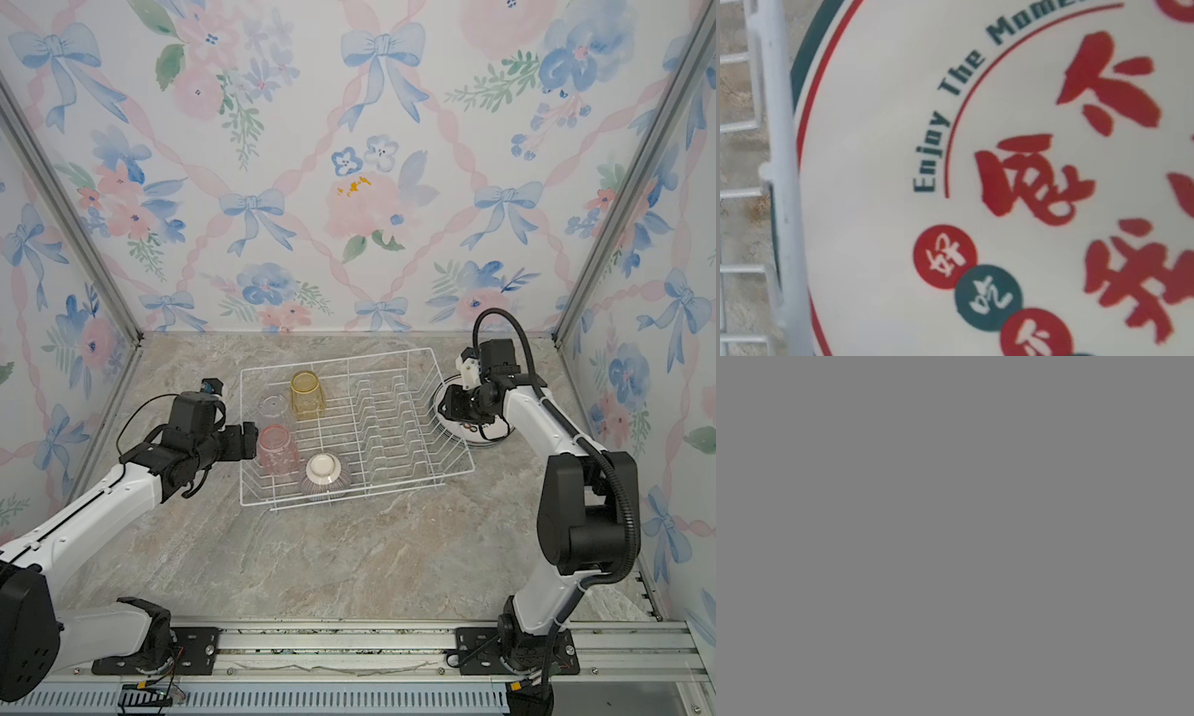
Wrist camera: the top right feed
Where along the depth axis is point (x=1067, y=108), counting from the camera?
16.7 cm
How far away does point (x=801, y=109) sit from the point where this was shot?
14.7 cm
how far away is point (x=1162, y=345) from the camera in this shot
16.6 cm
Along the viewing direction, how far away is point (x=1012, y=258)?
16.5 cm
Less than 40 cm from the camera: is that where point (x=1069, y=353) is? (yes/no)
Yes
